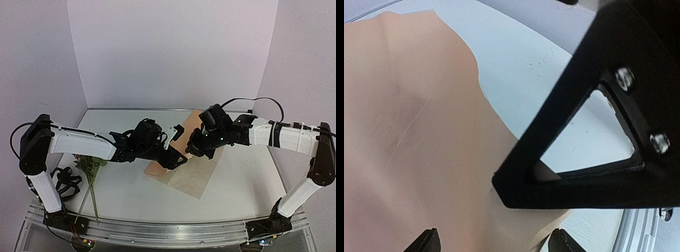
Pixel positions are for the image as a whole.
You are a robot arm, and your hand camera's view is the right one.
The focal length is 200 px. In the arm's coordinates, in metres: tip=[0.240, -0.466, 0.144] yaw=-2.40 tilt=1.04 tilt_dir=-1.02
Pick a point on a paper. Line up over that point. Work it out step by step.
Paper: pixel (402, 147)
Spot straight below the gripper: (461, 244)
Offset right in the picture ≈ -0.086 m
Offset up in the picture ≈ 0.112 m
Picture right, in the arm's axes = (cos(yaw), sin(yaw)) = (cos(-2.40), sin(-2.40)) = (-0.737, -0.675)
Picture up, in the arm's axes = (-sin(yaw), cos(yaw)) = (0.675, -0.737)
Move = offset right × picture right + offset up × picture up = -0.086 × (-0.737, -0.675) + 0.112 × (0.675, -0.737) = (0.139, -0.024) m
New position = tip + move = (0.240, -0.466) + (0.139, -0.024) = (0.379, -0.490) m
Length of the move = √(0.139² + (-0.024)²) = 0.141 m
Lined up already (within 0.02 m)? 0.141 ≥ 0.02, so no
